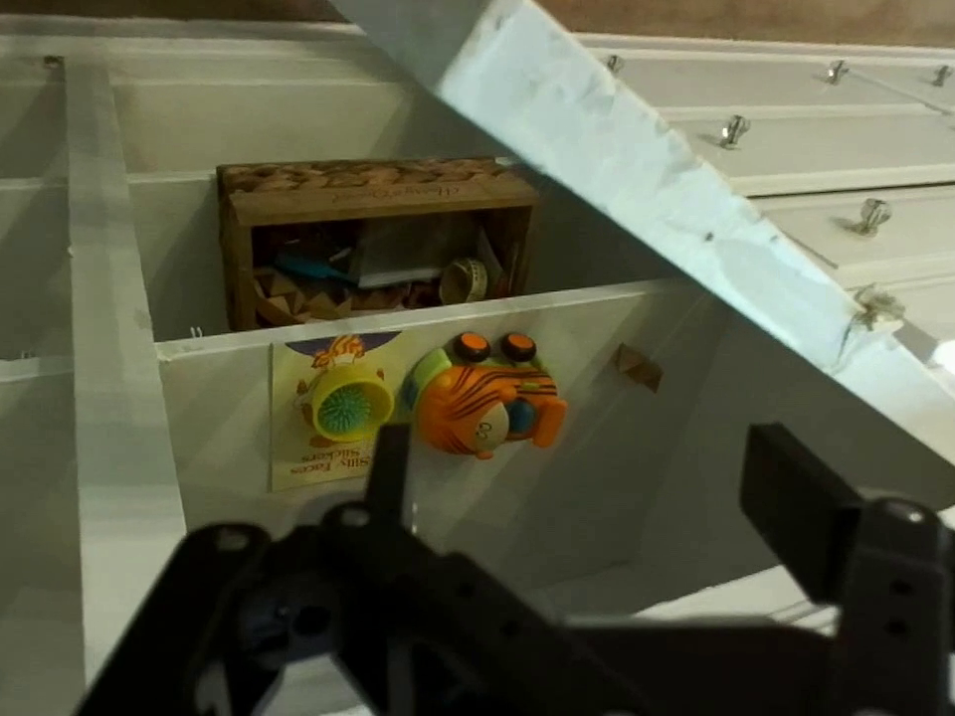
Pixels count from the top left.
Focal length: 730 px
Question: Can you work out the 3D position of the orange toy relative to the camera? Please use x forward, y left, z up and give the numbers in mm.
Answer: (531, -23, -26)

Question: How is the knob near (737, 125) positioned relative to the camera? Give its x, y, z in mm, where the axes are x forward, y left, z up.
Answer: (789, -311, 257)

